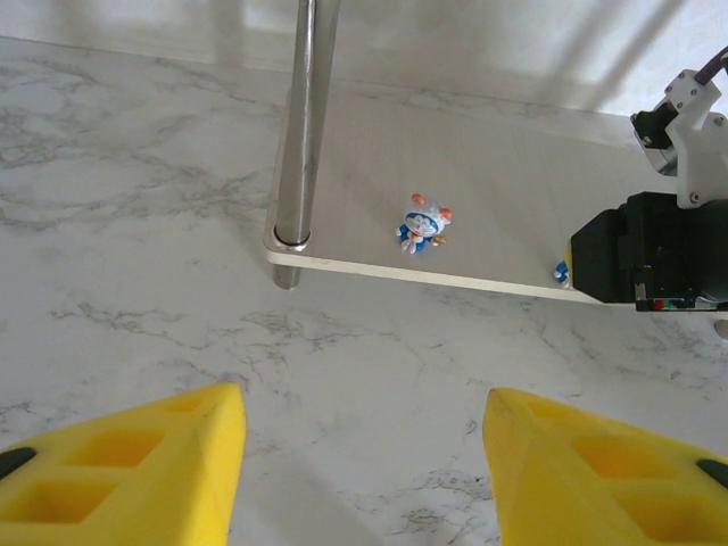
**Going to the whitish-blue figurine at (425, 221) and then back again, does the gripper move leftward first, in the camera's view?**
no

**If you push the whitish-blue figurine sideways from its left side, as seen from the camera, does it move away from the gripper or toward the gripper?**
away from the gripper

